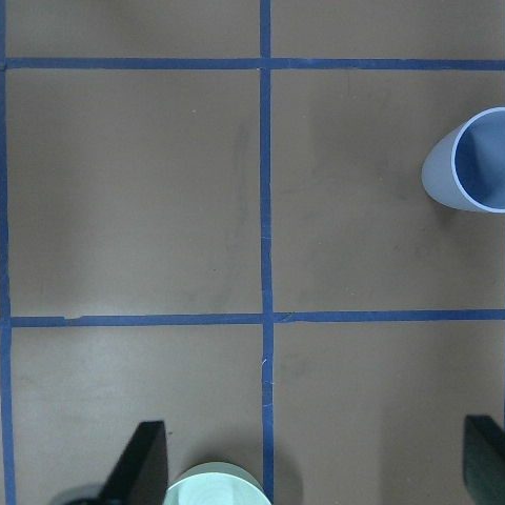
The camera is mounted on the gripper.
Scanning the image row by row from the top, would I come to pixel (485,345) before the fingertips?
Yes.

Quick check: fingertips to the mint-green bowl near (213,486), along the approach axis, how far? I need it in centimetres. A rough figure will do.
28 cm more.

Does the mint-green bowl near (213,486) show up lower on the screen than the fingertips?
Yes.

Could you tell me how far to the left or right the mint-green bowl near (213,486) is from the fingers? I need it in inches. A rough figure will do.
I'd say 3 in to the left.

